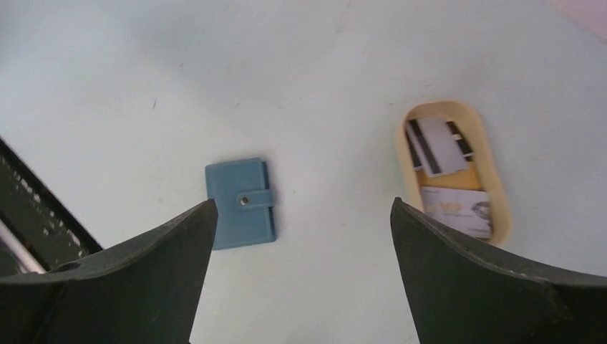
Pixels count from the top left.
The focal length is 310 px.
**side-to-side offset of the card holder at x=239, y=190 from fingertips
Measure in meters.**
Estimate: 0.079 m to the left.

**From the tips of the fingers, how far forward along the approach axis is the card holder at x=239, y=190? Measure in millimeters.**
I'd say 137 mm.

